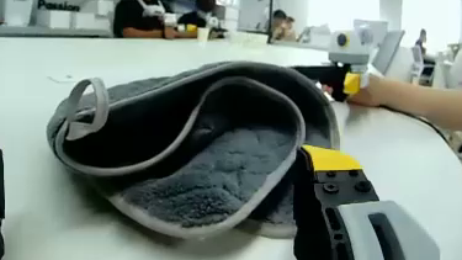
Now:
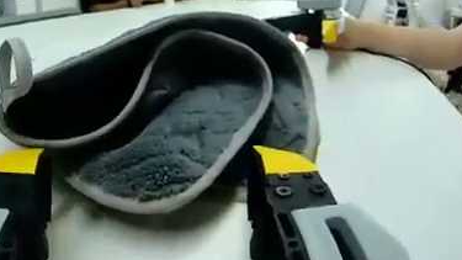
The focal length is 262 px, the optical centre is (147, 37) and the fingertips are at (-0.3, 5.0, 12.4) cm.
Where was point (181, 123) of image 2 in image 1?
[223, 162]
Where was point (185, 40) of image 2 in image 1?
[231, 85]
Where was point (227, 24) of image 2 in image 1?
[270, 74]
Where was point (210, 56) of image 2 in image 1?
[251, 102]
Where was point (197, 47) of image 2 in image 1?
[241, 93]
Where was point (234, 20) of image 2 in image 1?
[278, 72]
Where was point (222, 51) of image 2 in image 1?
[263, 98]
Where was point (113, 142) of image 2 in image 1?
[159, 171]
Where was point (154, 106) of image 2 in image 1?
[198, 143]
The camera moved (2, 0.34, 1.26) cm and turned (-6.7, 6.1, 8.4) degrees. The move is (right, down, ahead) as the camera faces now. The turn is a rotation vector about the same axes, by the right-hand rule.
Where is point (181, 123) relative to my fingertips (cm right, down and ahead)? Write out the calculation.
Same point in image 1: (223, 162)
Lens distortion: too large to triangulate
Estimated depth ≈ 13.1 cm
Right of the camera ≈ 1.7 cm
Down from the camera ≈ 4.5 cm
Offset = (right, down, depth) − fingertips = (1.7, 4.5, 13.1) − (-0.3, 5.0, 12.4) = (2.0, -0.5, 0.7) cm
Between the fingers? maybe
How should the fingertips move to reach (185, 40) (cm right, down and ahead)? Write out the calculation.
Same point in image 1: (231, 85)
Lens distortion: too large to triangulate
Estimated depth ≈ 16.6 cm
Right of the camera = (x − centre x) × depth / focal length = (185 − 147) × 16.6 / 262 = 2.4 cm
Down from the camera = (y − centre y) × depth / focal length = (40 − 37) × 16.6 / 262 = 0.2 cm
Offset = (right, down, depth) − fingertips = (2.4, 0.2, 16.6) − (-0.3, 5.0, 12.4) = (2.7, -4.8, 4.2) cm
Between the fingers? no
